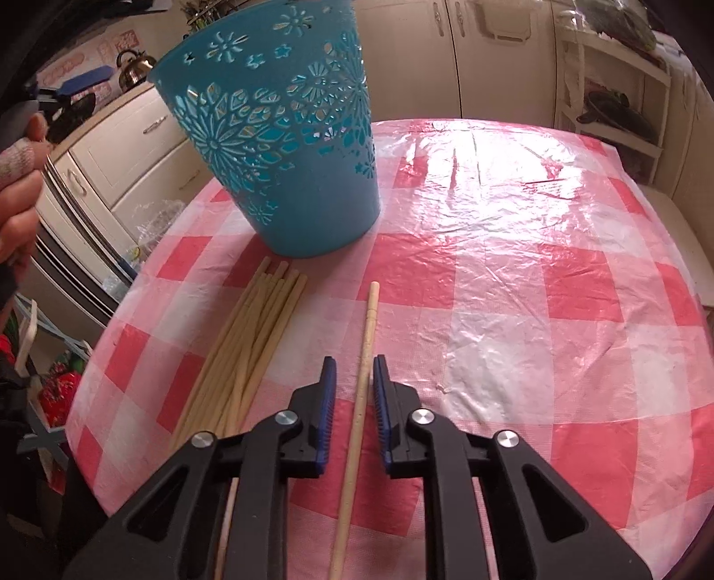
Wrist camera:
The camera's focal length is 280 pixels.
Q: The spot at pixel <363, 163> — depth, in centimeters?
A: About 15.2 cm from the camera.
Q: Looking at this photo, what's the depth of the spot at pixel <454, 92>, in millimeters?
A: Estimated at 745 mm.
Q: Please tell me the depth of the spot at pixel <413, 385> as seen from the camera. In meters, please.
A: Close to 0.122 m.
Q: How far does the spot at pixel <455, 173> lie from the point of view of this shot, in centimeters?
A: The spot at pixel <455, 173> sits about 21.1 cm away.
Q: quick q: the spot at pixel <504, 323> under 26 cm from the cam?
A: Yes.
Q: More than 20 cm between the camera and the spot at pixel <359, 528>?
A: No.
